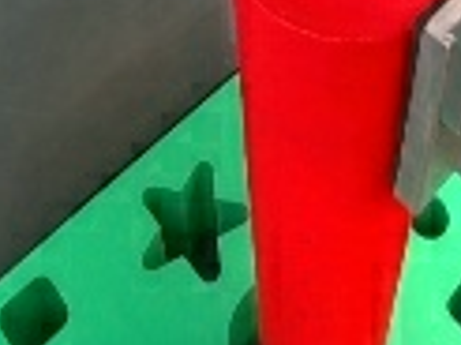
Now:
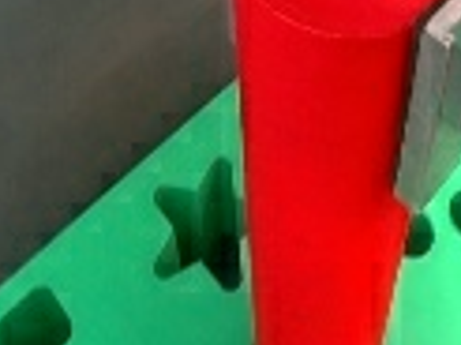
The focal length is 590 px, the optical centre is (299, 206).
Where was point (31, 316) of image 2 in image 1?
[32, 302]
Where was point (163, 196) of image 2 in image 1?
[151, 196]
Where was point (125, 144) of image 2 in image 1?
[117, 145]
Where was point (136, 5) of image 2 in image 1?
[128, 18]
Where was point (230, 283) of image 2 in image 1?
[210, 276]
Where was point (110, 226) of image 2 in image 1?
[103, 223]
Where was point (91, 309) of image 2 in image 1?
[86, 297]
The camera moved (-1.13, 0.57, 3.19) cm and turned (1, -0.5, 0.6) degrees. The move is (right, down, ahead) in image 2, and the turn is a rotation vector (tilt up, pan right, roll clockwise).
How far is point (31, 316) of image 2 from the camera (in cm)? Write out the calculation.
Match in image 1: (32, 302)
Lens distortion: small, but non-square pixels can throw off triangulation
Depth: about 25.5 cm
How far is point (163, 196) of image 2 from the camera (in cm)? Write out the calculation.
Match in image 1: (151, 196)
Lens distortion: small
Without the rotation = (151, 196) rotated by (-1, 0.5, -0.6) degrees = (156, 208)
Parallax in y = 208 - 196 = 12 px
Pixels from centre = 208 - 206 = 2 px
Depth = (focal length * move down - pixels from centre * move ahead) / parallax = (590 * 0.57 - 2 * 3.19) / 12 = (336.3 - 6.38) / 12 = 329.92 / 12 = 27.5 cm
